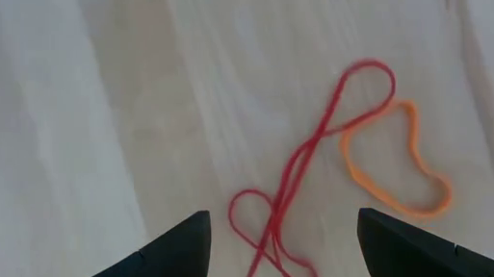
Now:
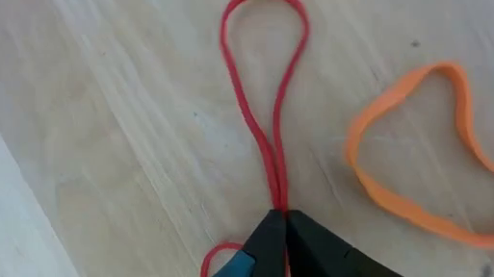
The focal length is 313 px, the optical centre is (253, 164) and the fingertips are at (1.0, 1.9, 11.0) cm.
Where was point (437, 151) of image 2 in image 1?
[395, 154]
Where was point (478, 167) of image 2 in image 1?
[416, 169]
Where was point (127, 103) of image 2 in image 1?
[205, 88]
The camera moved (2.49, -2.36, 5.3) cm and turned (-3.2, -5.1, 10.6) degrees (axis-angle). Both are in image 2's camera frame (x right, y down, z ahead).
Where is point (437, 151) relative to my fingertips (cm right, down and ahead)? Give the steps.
Same point in image 1: (395, 154)
Lens distortion: small
With the camera's turn undone = (395, 154) rotated by (3.2, 5.1, -10.6) degrees = (425, 106)
Parallax in y = 106 - 151 = -45 px
Pixels from centre = 106 - 164 = -58 px
Depth = (focal length * move down - pixels from centre * move ahead) / parallax = (313 * (-2.36) - (-58) * 5.3) / (-45) = (-738.68 - (-307.4)) / (-45) = -431.28 / (-45) = 9.6 cm
Right of the camera = (x - centre x) * depth / focal length = (437 - 253) * 9.6 / 313 = 5.6 cm
Down from the camera = (y - centre y) * depth / focal length = (151 - 164) * 9.6 / 313 = -0.4 cm
Offset = (right, down, depth) - fingertips = (5.6, -0.4, 9.6) - (1.0, 1.9, 11.0) = (4.6, -2.3, -1.4) cm
Between the fingers? no
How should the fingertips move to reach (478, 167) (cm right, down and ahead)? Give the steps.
Same point in image 1: (416, 169)
Lens distortion: small
With the camera's turn undone = (416, 169) rotated by (3.2, 5.1, -10.6) degrees = (450, 117)
Parallax in y = 117 - 167 = -50 px
Pixels from centre = 117 - 164 = -47 px
Depth = (focal length * move down - pixels from centre * move ahead) / parallax = (313 * (-2.36) - (-47) * 5.3) / (-50) = (-738.68 - (-249.1)) / (-50) = -489.58 / (-50) = 9.8 cm
Right of the camera = (x - centre x) * depth / focal length = (478 - 253) * 9.8 / 313 = 7.0 cm
Down from the camera = (y - centre y) * depth / focal length = (167 - 164) * 9.8 / 313 = 0.1 cm
Offset = (right, down, depth) - fingertips = (7.0, 0.1, 9.8) - (1.0, 1.9, 11.0) = (6.0, -1.8, -1.2) cm
Between the fingers? no
